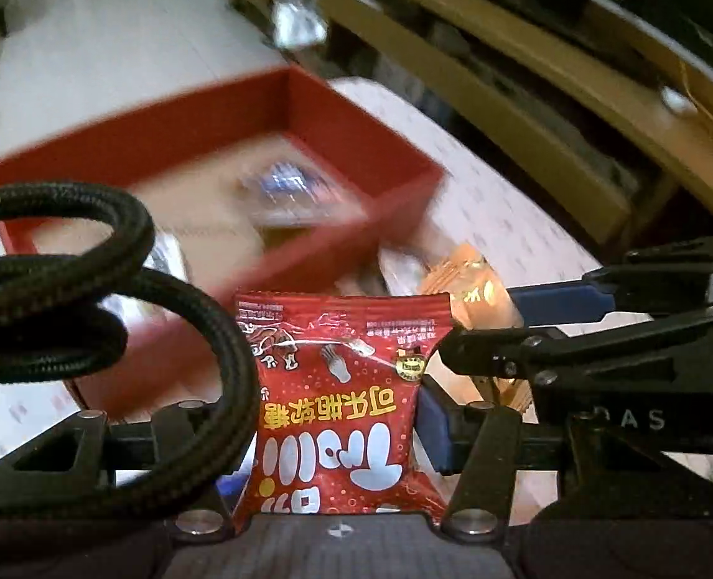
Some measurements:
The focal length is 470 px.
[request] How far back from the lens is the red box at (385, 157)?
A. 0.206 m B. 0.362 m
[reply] B.
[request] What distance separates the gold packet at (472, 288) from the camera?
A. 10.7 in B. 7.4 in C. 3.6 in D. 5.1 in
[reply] B.
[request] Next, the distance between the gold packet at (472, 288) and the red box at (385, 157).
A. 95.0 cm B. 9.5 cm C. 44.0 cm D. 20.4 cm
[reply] D.
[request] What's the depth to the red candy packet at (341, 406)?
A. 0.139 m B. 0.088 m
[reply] A.
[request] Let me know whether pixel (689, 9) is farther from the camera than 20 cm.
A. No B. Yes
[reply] B.
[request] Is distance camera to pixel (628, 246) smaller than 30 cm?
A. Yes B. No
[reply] B.
